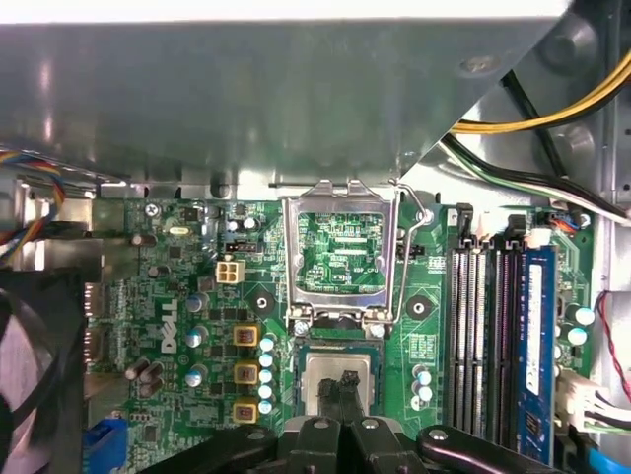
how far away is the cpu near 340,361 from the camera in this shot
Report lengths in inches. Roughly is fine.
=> Looks like 7 in.
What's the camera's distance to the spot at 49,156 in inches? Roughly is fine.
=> That's 5 in.
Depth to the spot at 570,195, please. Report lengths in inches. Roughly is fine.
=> 7 in.
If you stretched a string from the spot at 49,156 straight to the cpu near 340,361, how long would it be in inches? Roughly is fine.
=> Best guess: 6 in.
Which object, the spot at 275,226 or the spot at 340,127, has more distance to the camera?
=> Farther: the spot at 275,226
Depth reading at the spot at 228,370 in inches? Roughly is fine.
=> Close to 8 in.
